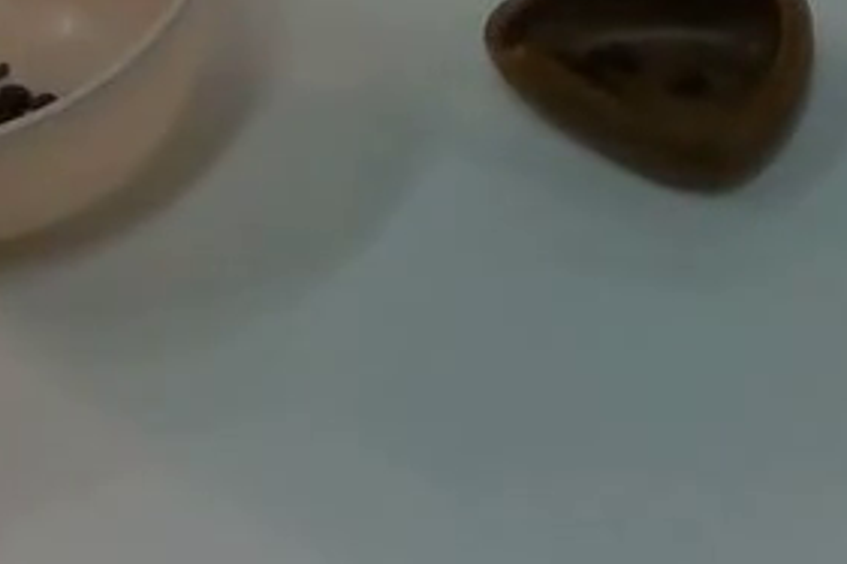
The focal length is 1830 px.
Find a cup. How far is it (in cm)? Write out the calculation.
Location: (658, 67)
Endpoints: (504, 76), (812, 76)
Size in pixels = 812 - 504 = 308 px
True size ≈ 8.6 cm
Depth = focal length × true size / size in pixels = 1830 × 8.6 / 308 = 51.1 cm
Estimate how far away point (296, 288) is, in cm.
49.2
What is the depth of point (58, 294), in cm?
49.4
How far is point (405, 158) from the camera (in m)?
0.518
